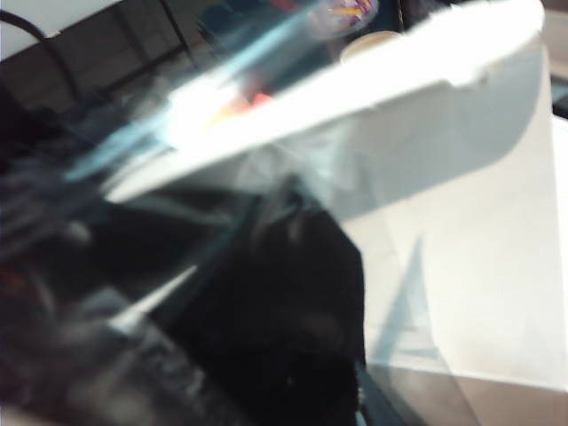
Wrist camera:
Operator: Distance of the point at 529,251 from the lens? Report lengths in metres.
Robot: Approximately 0.341 metres.
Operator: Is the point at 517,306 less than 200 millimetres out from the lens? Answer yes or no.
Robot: No.
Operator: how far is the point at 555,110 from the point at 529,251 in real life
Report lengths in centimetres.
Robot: Approximately 19.9 centimetres.
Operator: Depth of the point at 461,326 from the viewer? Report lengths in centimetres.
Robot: Approximately 31.7 centimetres.
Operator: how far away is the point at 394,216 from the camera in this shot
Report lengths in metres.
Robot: Approximately 0.414 metres.
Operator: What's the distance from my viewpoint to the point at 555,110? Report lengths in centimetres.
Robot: Approximately 44.4 centimetres.
